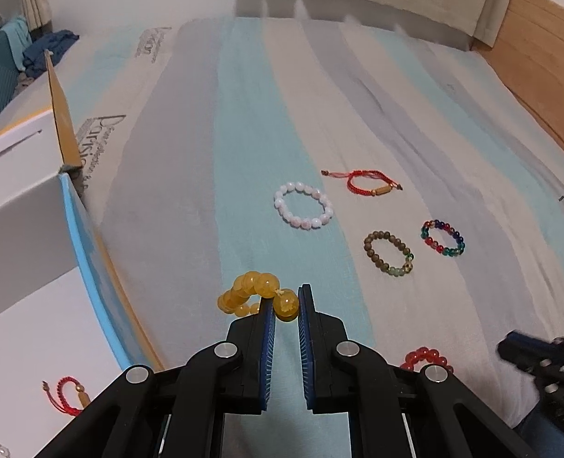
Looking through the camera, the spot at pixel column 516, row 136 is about 638 millimeters away.
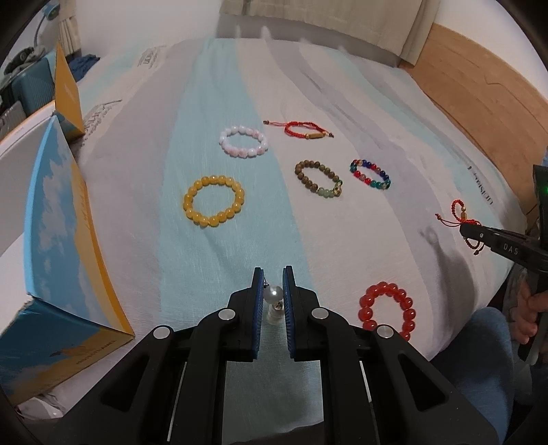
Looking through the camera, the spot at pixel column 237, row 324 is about 75 millimeters away.
